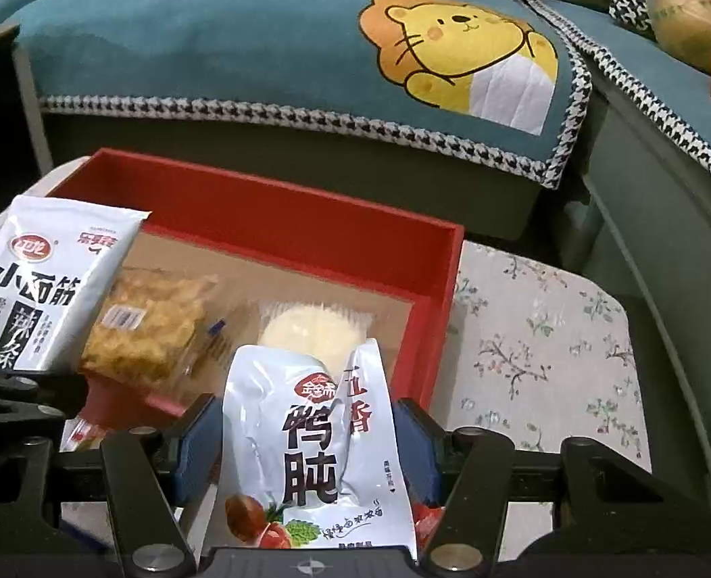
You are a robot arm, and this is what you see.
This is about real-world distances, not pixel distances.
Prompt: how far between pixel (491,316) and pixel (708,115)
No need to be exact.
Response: Around 0.32 m, point to point.

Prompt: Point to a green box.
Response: I can't see the green box here.

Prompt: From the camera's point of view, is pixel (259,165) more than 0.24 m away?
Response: yep

